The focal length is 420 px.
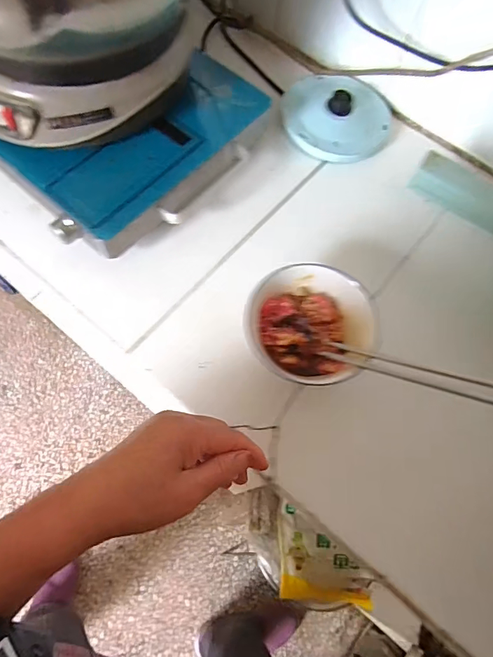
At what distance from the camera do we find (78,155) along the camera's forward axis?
1.518 feet

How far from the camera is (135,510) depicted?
26.1 centimetres

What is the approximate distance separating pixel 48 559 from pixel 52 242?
13.89 inches

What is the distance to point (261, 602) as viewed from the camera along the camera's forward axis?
1.128 metres

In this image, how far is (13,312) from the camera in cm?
142.6

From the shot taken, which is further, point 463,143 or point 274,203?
point 463,143

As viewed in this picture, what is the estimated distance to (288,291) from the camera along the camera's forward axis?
1.457 ft

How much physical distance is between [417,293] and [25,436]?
1206 millimetres

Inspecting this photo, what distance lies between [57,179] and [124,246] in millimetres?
98

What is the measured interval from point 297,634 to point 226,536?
30.9cm

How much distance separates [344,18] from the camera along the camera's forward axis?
58.5cm

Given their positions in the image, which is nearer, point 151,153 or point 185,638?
point 151,153

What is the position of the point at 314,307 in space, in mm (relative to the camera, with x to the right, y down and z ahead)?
(70, -21, 433)

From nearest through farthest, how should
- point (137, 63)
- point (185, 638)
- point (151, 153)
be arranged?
point (137, 63), point (151, 153), point (185, 638)

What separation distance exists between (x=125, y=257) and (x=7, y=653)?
373 mm

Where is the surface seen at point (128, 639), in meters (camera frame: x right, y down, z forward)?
(-0.304, 0.800, 1.087)

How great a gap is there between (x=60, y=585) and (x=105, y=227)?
3.297 feet

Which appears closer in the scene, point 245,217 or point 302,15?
point 245,217

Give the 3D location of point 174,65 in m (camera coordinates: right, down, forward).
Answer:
(-0.076, -0.277, 0.445)

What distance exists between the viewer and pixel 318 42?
627 millimetres

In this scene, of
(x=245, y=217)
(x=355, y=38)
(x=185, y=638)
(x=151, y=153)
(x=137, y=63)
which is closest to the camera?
(x=137, y=63)

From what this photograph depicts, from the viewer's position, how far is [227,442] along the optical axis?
0.308 meters

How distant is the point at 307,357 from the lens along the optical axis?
0.426 meters
